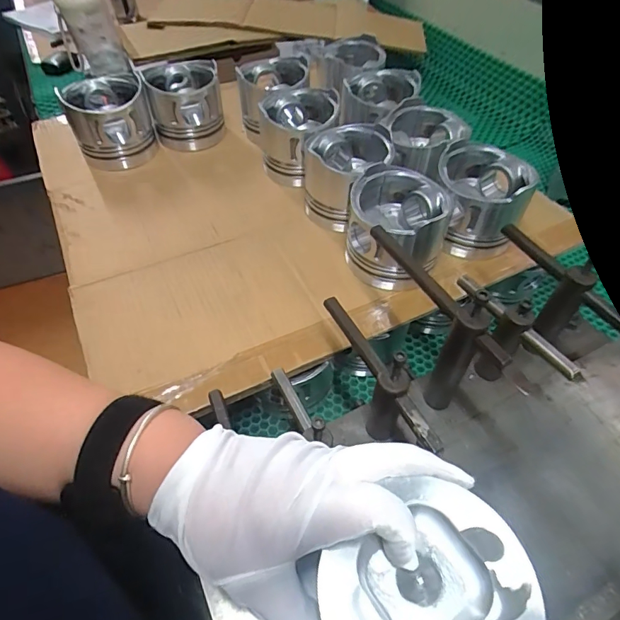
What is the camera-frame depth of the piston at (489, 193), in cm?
50.6
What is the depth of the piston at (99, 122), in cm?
62.2
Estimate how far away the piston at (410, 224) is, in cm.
47.8
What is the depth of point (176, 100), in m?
0.605
